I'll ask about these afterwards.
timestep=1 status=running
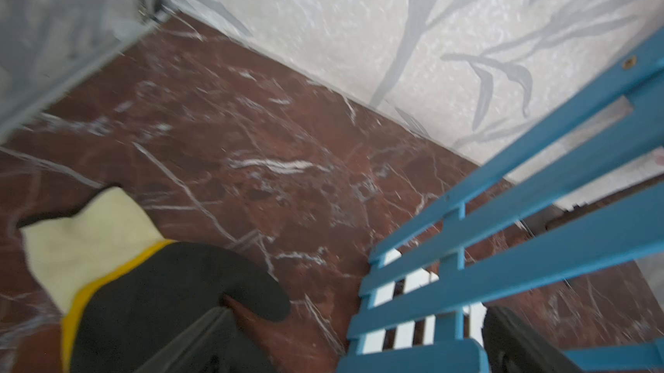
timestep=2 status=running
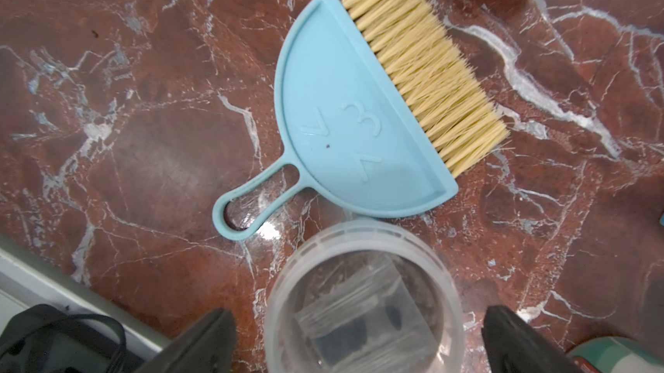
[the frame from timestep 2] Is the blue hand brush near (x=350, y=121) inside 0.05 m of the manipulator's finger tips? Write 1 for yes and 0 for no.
0
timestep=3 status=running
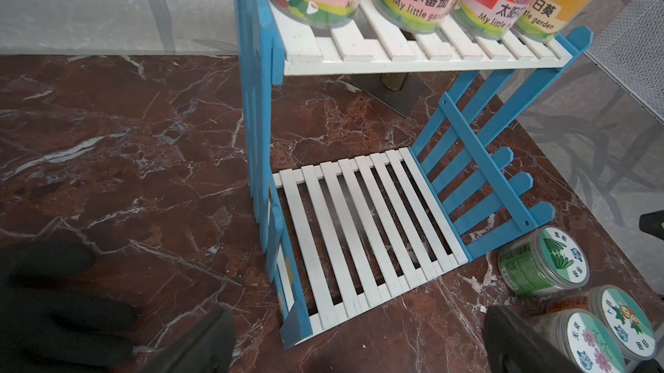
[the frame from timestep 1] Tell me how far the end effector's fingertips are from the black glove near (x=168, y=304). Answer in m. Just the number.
0.179
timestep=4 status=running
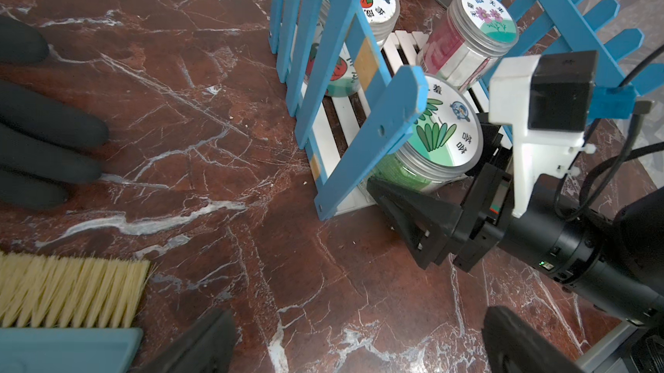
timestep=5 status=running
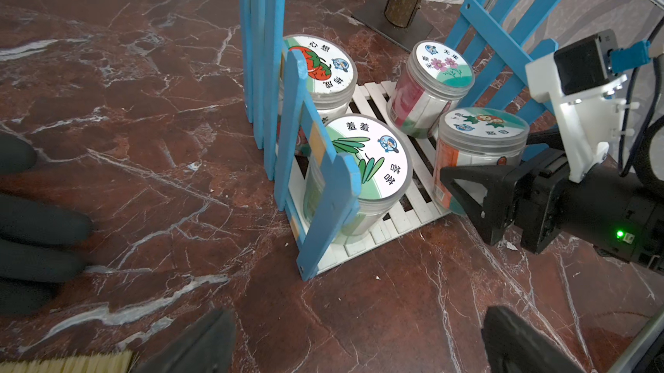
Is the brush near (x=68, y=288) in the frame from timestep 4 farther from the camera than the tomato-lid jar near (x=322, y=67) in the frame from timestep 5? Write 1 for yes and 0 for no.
0
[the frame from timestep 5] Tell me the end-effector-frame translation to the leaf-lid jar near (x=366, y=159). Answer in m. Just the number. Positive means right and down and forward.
(0.007, -0.004, 0.126)
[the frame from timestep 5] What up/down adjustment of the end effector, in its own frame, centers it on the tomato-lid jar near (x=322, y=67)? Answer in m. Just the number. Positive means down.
-0.060
